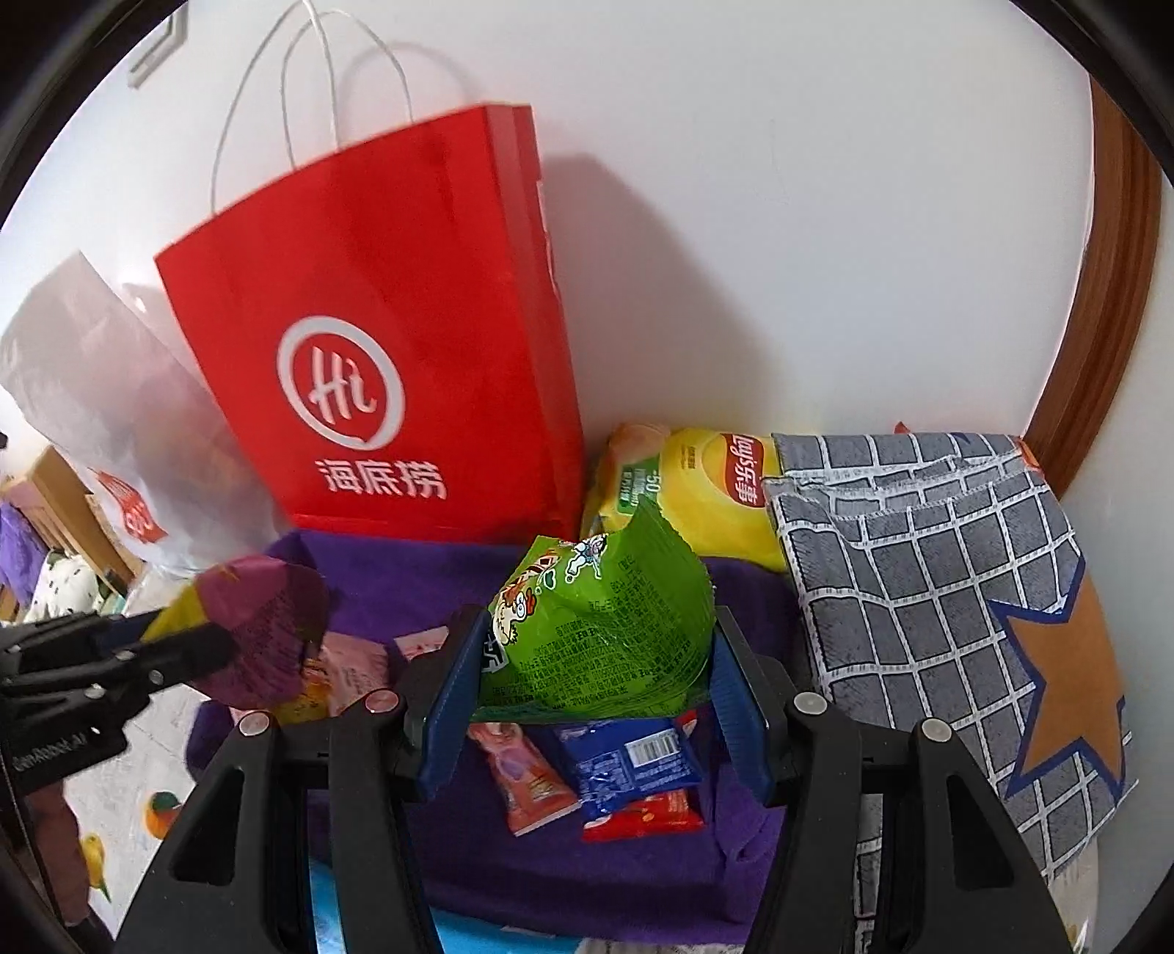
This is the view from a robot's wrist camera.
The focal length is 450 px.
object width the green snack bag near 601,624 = 5.1 cm
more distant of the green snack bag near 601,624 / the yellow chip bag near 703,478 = The yellow chip bag
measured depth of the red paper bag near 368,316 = 17.4 cm
